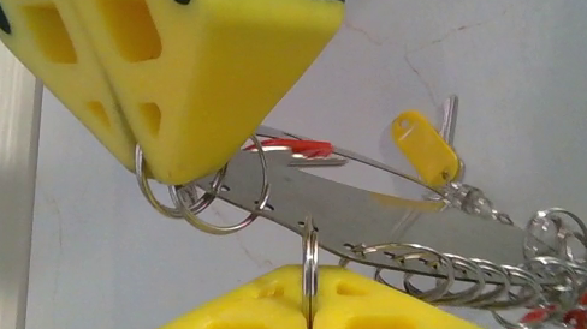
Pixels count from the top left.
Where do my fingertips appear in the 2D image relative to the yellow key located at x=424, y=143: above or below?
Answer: below
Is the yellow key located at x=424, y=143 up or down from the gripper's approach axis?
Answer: down
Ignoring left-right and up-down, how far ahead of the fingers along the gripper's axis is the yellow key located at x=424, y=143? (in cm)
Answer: 15.5 centimeters
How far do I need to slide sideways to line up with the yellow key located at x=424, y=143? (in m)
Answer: right: 0.062 meters
